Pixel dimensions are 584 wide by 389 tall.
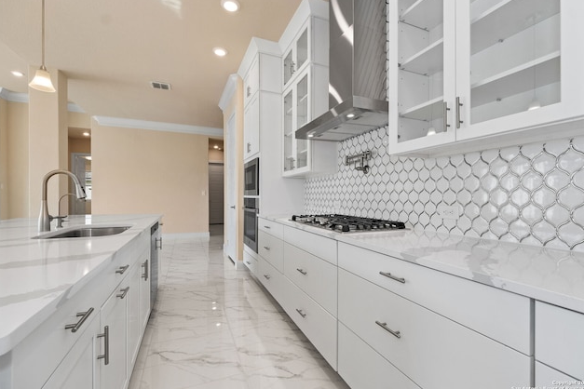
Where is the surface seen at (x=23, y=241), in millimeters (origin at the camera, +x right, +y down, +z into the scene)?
(-1207, 211, 1258)

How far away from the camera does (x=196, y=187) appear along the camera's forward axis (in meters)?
7.07

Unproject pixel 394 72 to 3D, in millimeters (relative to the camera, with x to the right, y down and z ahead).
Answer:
(564, -674, 1523)

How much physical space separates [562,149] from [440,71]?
675mm

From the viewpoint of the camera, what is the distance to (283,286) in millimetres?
2299

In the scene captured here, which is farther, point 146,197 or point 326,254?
point 146,197

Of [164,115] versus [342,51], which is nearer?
[342,51]

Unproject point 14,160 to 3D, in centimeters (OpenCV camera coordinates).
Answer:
(-545, -67, 548)

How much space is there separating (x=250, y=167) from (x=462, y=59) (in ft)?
8.84

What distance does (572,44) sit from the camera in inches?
32.0

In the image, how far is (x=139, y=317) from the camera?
5.51ft

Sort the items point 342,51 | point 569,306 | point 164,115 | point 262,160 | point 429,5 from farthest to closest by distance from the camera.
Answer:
point 164,115 > point 262,160 > point 342,51 > point 429,5 > point 569,306

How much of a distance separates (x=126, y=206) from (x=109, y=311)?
6350 mm

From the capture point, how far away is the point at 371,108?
1.69 metres

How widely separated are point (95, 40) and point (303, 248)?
11.0 ft

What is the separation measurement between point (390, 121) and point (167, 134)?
6505mm

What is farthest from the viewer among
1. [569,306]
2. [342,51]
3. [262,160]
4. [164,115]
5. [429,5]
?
[164,115]

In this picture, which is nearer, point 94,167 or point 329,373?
point 329,373

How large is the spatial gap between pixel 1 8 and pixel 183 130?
4326mm

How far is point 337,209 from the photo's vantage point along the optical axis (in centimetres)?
263

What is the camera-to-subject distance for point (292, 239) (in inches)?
83.7

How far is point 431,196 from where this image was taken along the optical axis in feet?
5.33

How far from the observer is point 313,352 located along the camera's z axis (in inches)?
73.3
